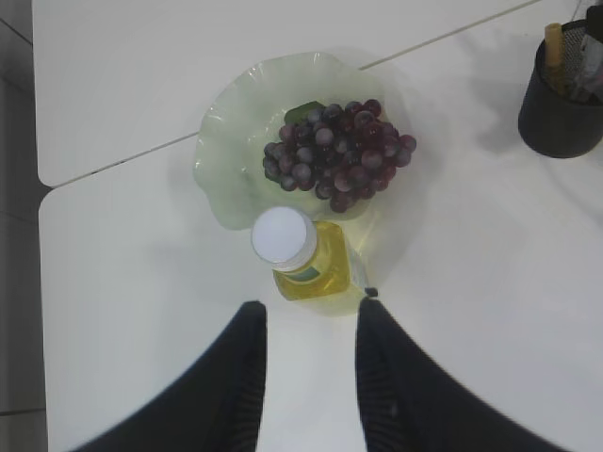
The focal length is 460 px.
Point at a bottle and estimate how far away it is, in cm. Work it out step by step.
Pixel: (317, 268)
Endpoints: (276, 282), (345, 239)
Size in the image = sqrt((345 - 276)^2 + (282 - 239)^2) = 81 px
Physical size: about 6.2 cm
Distance = focal length * physical size / size in the image = 460 * 6.2 / 81 = 35.2 cm
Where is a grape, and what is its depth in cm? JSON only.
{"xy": [323, 137], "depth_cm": 45.0}
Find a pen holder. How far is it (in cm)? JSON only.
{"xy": [562, 127], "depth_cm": 41.1}
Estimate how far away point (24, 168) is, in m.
1.113
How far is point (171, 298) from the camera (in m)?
0.531
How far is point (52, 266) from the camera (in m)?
0.594
